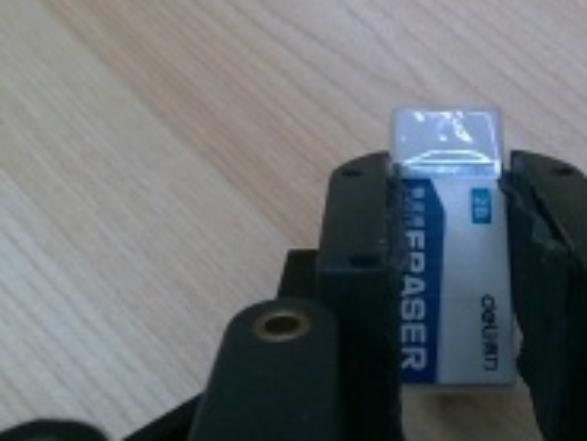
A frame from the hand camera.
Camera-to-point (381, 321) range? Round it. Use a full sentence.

The estimated depth of point (381, 321) from the camera is 7 centimeters.

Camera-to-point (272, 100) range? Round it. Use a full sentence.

The estimated depth of point (272, 100) from the camera is 14 centimeters.

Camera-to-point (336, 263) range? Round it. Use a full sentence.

The estimated depth of point (336, 263) from the camera is 7 centimeters.

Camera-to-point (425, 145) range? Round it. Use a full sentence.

The estimated depth of point (425, 145) from the camera is 10 centimeters.

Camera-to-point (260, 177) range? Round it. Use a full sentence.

The estimated depth of point (260, 177) from the camera is 13 centimeters.

